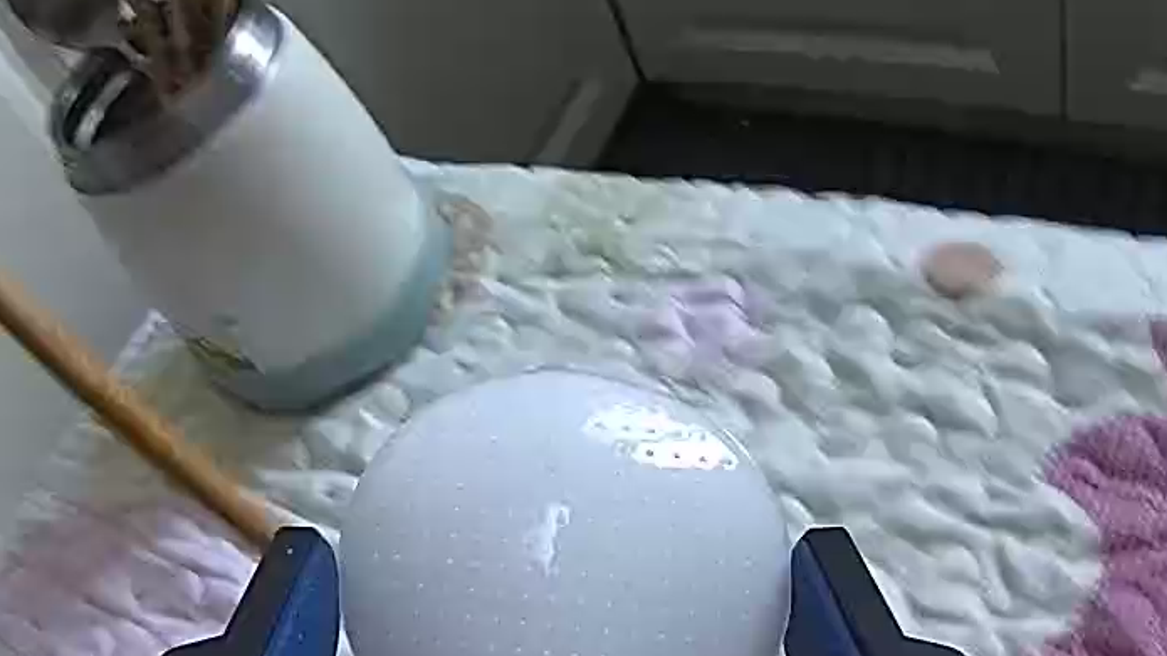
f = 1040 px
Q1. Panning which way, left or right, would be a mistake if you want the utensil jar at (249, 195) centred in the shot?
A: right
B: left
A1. A

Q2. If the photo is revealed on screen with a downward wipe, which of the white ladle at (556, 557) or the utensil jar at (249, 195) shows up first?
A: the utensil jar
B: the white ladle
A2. A

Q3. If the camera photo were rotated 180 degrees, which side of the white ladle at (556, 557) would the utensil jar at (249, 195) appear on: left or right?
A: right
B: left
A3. A

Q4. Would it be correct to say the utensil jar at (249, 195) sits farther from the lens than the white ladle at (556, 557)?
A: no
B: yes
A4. B

